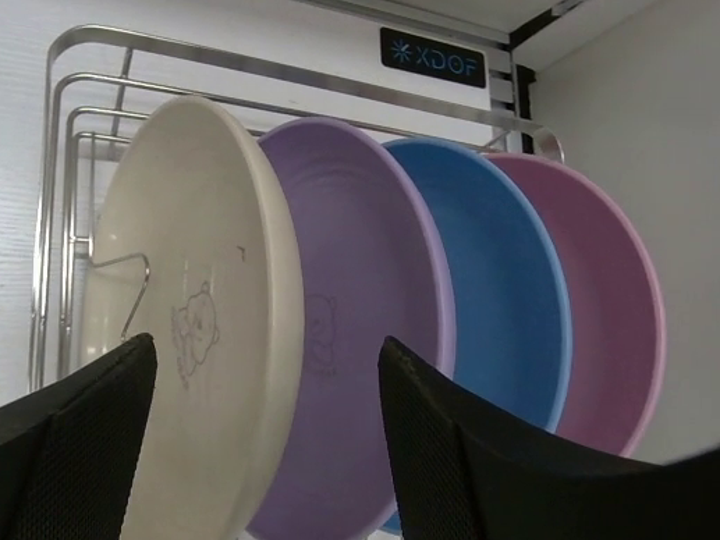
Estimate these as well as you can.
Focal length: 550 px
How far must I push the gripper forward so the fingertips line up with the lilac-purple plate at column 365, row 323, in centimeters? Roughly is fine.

6 centimeters

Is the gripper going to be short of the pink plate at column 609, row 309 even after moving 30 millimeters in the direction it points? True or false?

True

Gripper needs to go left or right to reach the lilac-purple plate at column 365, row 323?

Right

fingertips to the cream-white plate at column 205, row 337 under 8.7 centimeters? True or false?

True

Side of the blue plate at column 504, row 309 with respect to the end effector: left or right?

Right

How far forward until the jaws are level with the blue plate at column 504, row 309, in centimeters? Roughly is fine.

7 centimeters

